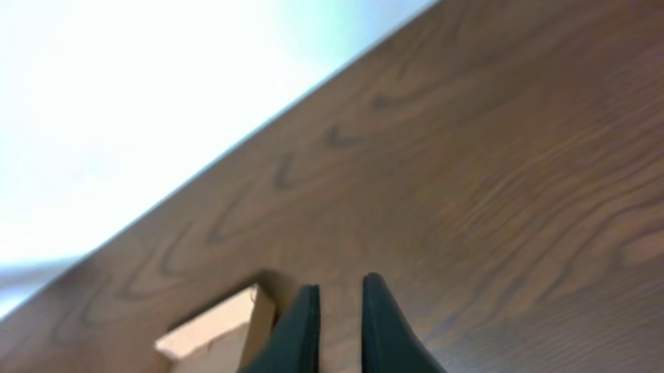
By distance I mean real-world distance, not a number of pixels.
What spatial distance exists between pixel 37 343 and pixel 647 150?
95.1cm

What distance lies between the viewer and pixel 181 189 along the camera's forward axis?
54.1cm

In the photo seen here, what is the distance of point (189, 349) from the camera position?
0.469 meters

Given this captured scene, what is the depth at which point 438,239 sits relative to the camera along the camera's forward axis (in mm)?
366

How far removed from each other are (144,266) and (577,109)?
62.2 cm

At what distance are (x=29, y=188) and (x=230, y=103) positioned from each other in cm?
29.2

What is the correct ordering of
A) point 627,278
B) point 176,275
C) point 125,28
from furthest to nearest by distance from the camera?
point 176,275 → point 125,28 → point 627,278

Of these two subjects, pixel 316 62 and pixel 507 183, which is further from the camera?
pixel 316 62

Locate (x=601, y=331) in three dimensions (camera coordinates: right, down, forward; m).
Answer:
(0.242, 0.130, 0.296)

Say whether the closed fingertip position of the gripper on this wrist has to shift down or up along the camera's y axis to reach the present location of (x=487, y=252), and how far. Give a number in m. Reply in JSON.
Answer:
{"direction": "down", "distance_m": 0.034}

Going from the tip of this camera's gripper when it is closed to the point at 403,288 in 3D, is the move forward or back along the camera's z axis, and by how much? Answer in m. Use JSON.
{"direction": "forward", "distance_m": 0.277}

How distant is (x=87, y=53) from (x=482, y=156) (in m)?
0.417

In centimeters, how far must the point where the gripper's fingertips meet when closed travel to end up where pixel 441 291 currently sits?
29.7

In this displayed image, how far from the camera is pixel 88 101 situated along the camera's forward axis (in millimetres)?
370

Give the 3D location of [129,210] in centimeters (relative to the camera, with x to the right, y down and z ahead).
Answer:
(-33.5, 4.3, 56.1)

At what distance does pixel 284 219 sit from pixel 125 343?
34.8 centimetres

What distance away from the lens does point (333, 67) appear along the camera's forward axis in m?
0.450

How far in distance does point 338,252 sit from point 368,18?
0.284 meters

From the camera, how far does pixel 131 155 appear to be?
1.503ft

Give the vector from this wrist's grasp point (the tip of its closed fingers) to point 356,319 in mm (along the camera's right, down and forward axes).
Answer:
(32, 120, 293)

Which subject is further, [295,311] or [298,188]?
[298,188]

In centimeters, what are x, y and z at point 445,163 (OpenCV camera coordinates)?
(13.1, -2.5, 37.8)

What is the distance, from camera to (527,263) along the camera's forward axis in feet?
1.076

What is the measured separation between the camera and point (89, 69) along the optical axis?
342mm

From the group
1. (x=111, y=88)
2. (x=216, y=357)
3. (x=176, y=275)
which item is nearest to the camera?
(x=111, y=88)

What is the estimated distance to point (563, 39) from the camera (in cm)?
34.9

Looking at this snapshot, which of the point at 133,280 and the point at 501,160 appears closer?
the point at 501,160
